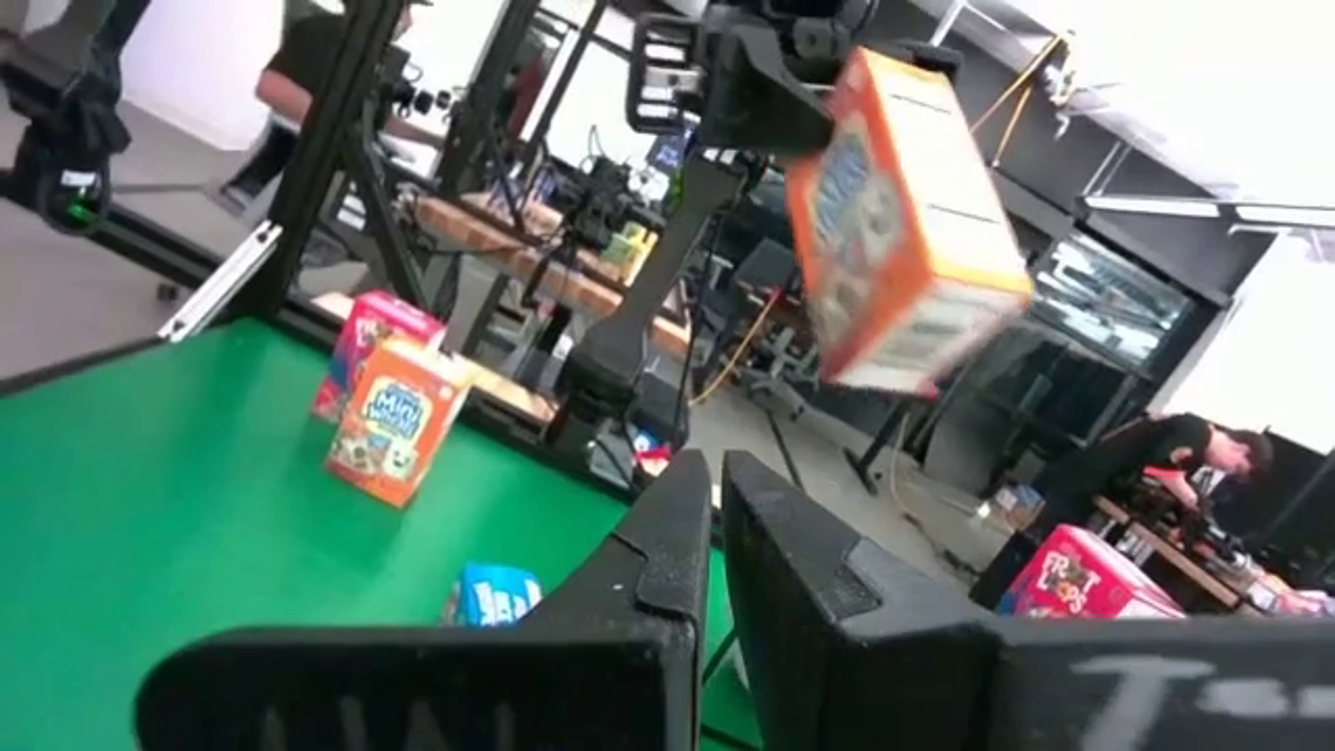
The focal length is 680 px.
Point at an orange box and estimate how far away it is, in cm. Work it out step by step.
Pixel: (409, 395)
Edge pixels: (354, 395), (440, 441)
Apparent size = √((440 − 354)² + (441 − 395)²) = 98 px
True size ≈ 8.0 cm
Distance from the camera = focal length × true size ÷ apparent size = 680 × 8.0 ÷ 98 = 55.5 cm
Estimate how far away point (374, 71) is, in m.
0.730
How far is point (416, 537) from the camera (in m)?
0.563
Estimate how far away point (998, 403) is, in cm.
421.3
